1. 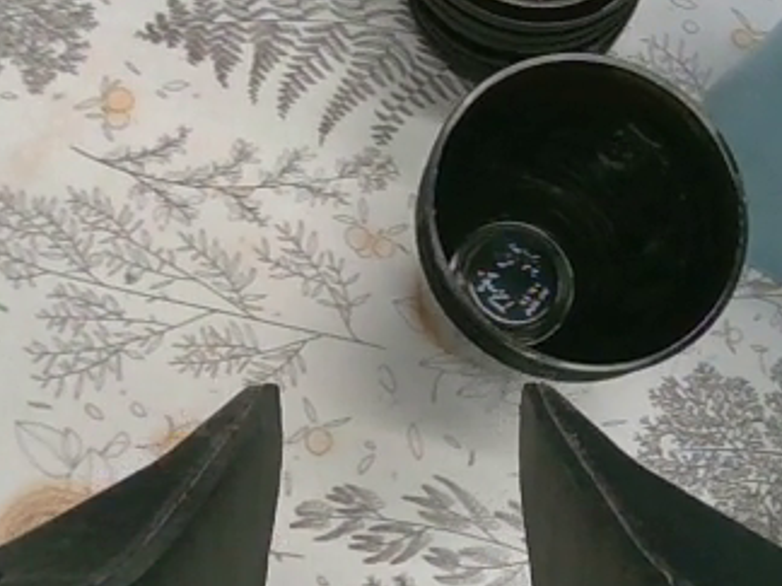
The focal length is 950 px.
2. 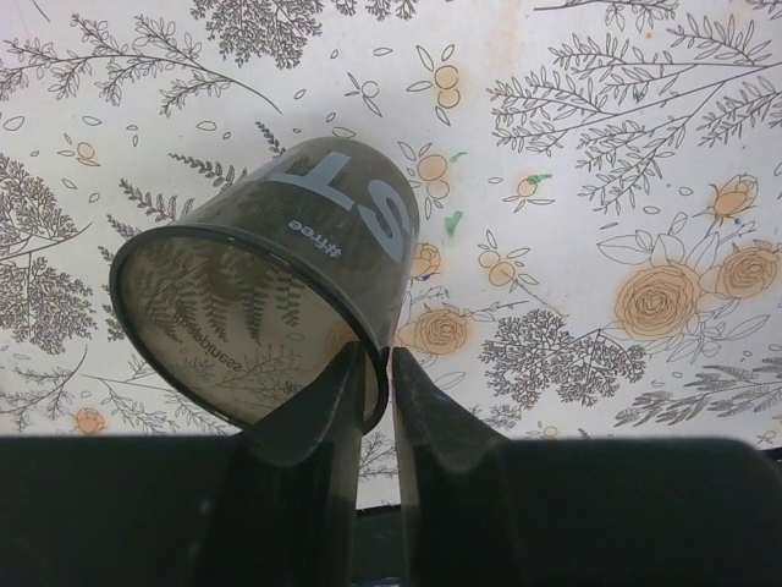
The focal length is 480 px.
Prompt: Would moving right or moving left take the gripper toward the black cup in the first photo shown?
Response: Right.

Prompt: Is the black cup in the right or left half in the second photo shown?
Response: Left.

